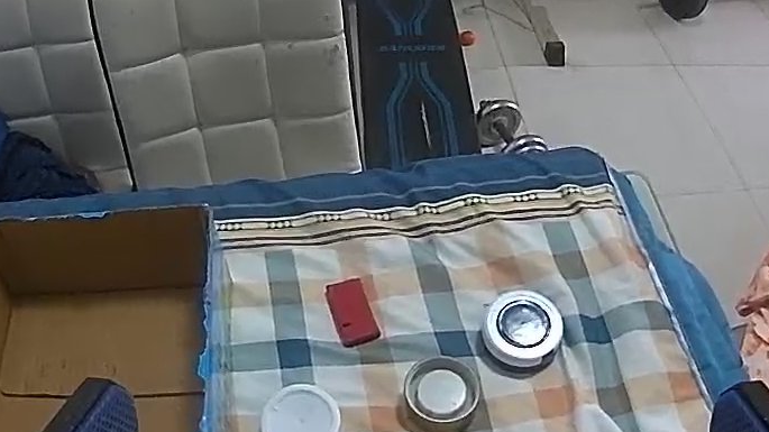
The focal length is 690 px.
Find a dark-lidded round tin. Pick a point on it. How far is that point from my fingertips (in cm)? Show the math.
Where the fingertips would meet: pixel (426, 370), depth ≈ 12.9 cm
Dark-lidded round tin: pixel (523, 329), depth ≈ 63.5 cm
Forward = object depth - fingertip depth = 63.5 - 12.9 = 50.6 cm
Right of the fingertips ≈ 9.6 cm
Down from the fingertips ≈ 10.3 cm
Straight-line distance = √(forward² + right² + down²) = √(50.6² + 9.6² + 10.3²) = 52.5 cm
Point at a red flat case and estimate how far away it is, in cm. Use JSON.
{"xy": [351, 312], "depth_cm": 66.2}
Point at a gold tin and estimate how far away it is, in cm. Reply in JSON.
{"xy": [441, 393], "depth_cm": 59.0}
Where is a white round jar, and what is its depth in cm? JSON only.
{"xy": [301, 426], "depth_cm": 54.8}
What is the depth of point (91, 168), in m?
1.246
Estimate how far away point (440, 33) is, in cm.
209.3
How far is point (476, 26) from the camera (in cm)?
242.5
